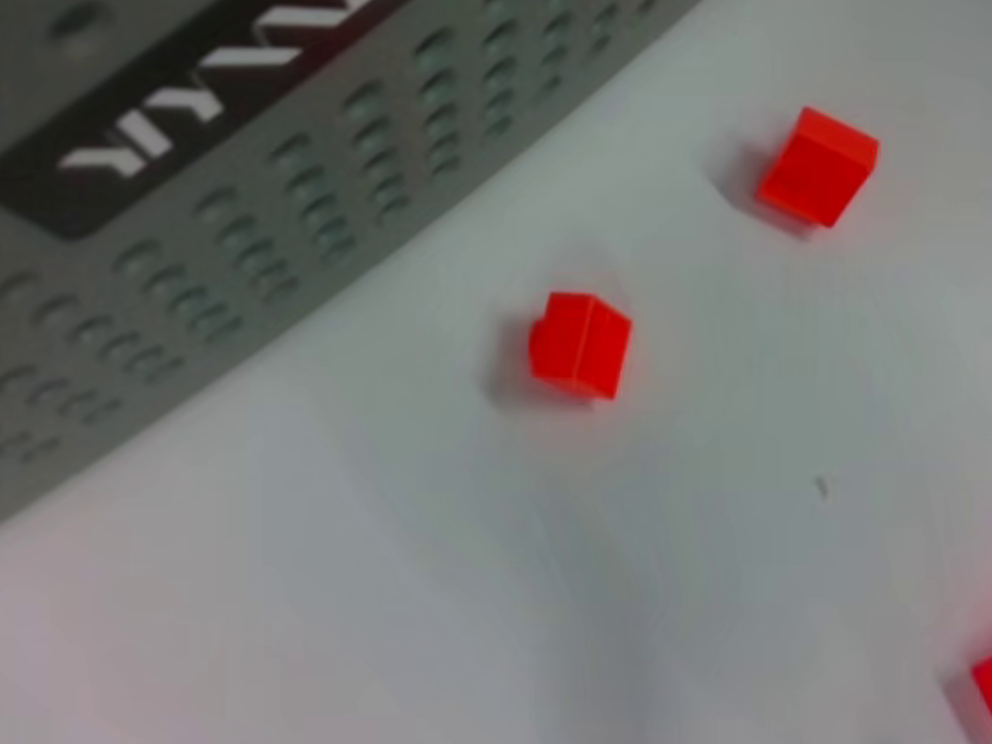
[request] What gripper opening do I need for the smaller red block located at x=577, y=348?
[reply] About 1.8 centimetres.
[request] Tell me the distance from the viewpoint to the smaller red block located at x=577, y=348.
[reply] About 18.4 centimetres.
